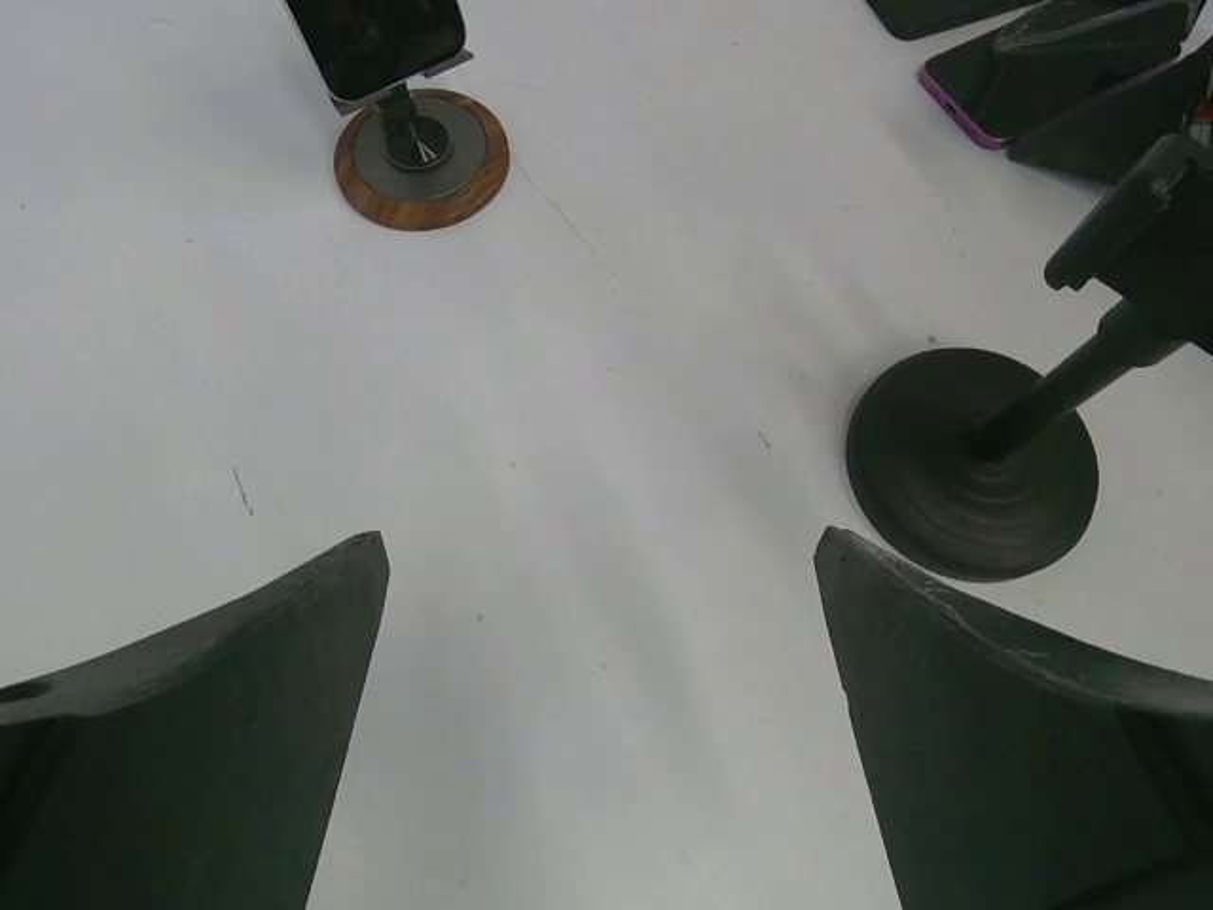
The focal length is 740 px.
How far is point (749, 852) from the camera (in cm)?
28.3
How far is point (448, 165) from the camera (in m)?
0.39
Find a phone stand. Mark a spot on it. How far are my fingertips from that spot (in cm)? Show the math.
Where the fingertips would meet: pixel (603, 549), depth ≈ 14.9 cm
Phone stand: pixel (423, 160), depth ≈ 38.4 cm
Forward = object depth - fingertip depth = 38.4 - 14.9 = 23.5 cm
Right of the fingertips ≈ -9.7 cm
Down from the fingertips ≈ -17.5 cm
Total distance = sqrt(forward^2 + right^2 + down^2) = sqrt(23.5^2 + (-9.7)^2 + (-17.5)^2) = 30.9 cm
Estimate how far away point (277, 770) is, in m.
0.10
